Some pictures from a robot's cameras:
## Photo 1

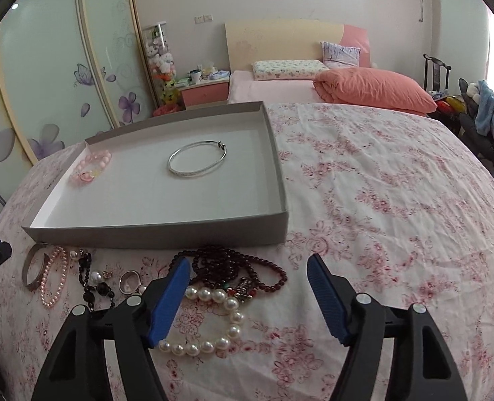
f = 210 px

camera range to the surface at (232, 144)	247 millimeters
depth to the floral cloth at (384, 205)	161 millimeters
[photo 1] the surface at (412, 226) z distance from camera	141 millimeters
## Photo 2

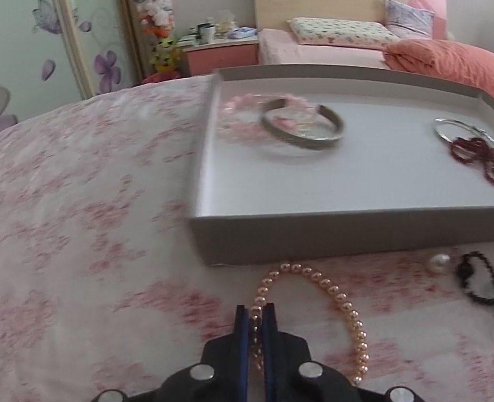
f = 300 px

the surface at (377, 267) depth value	138 millimeters
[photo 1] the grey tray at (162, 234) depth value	134 millimeters
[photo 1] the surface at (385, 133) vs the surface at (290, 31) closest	the surface at (385, 133)
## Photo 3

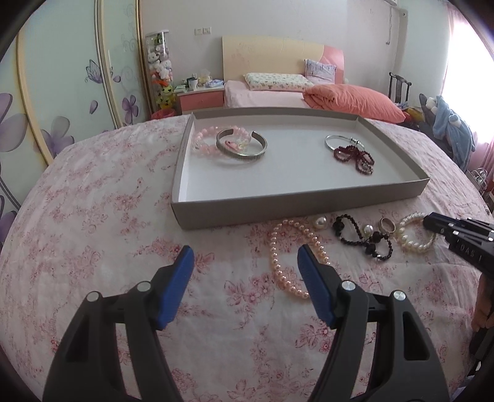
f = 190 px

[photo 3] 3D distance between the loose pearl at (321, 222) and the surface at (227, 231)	84 millimeters
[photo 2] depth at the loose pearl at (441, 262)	127 millimeters
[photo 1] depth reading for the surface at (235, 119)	277 millimeters
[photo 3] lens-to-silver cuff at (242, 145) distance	245 millimeters
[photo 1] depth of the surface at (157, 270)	141 millimeters
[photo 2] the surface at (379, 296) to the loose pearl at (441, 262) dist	41 millimeters
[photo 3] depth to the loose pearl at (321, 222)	161 millimeters
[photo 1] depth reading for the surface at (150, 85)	1822 millimeters
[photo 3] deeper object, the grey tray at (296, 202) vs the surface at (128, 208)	the surface at (128, 208)
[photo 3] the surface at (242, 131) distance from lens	265 millimeters
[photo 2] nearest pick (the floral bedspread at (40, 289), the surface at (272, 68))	the floral bedspread at (40, 289)
